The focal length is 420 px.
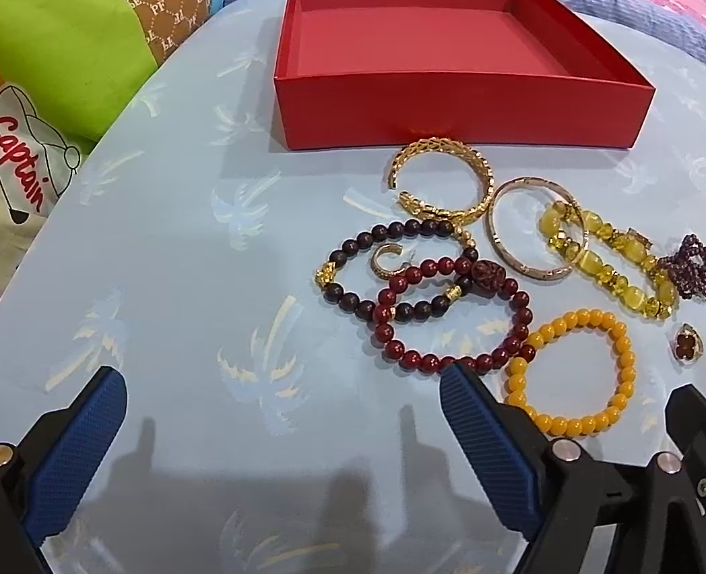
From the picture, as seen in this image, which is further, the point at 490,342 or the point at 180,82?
the point at 180,82

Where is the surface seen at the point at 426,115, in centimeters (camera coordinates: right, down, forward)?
(4.3, -9.3, 21.3)

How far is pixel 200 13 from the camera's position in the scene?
352 millimetres

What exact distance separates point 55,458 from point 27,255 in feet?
0.625

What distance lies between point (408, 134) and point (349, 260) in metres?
0.088

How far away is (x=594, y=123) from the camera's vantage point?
0.216 metres

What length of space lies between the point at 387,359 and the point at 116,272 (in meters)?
0.139

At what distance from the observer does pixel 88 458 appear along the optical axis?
7.9 cm

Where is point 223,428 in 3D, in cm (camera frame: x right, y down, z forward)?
(-4.8, 5.6, 14.9)

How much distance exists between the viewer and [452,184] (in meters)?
0.216

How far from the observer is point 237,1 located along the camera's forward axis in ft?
1.297

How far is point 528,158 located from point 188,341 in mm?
213

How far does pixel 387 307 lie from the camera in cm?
16.8

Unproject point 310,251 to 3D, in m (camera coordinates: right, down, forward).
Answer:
(-0.020, -0.016, 0.193)

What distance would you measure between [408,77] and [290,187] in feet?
0.284

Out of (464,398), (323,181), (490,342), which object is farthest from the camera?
(323,181)

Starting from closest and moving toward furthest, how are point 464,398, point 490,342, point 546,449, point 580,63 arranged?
1. point 546,449
2. point 464,398
3. point 490,342
4. point 580,63

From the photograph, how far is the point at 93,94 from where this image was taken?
0.250 meters

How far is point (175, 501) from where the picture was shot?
5.19 inches

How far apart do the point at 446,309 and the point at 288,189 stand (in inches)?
4.12

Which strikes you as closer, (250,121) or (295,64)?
(250,121)

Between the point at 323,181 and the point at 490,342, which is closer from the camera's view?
the point at 490,342

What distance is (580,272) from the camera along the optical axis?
0.186 metres
